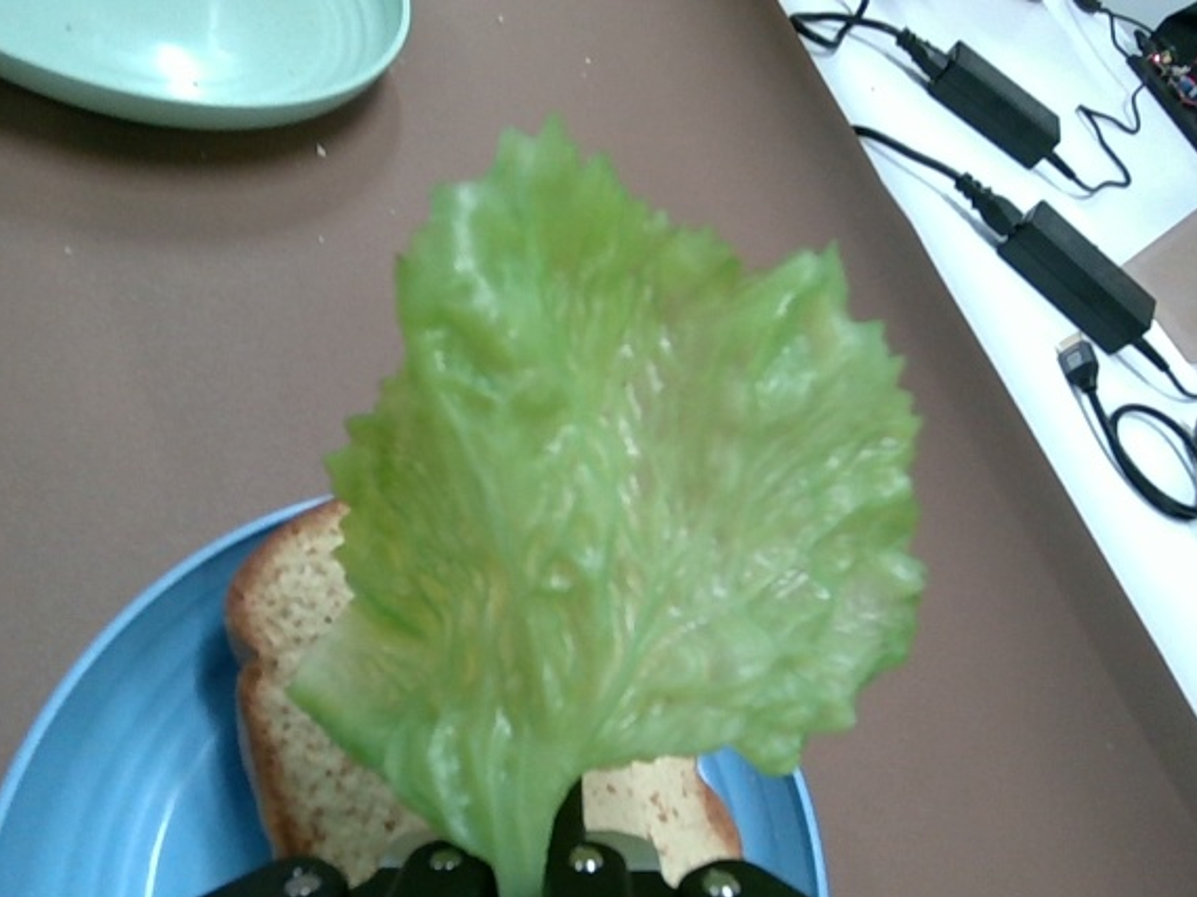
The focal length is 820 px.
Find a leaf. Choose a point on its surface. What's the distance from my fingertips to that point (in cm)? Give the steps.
Where the fingertips would meet: at (537, 803), depth ≈ 16.4 cm
Leaf: at (628, 526), depth ≈ 12.2 cm
Forward = object depth - fingertip depth = 12.2 - 16.4 = -4.2 cm
Right of the fingertips ≈ 1.6 cm
Down from the fingertips ≈ -5.7 cm
Distance = √(forward² + right² + down²) = √((-4.2)² + 1.6² + (-5.7)²) = 7.3 cm
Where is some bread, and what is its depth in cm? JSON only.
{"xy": [292, 761], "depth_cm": 16.9}
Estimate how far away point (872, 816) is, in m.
0.276
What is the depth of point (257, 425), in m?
0.246
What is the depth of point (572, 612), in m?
0.122
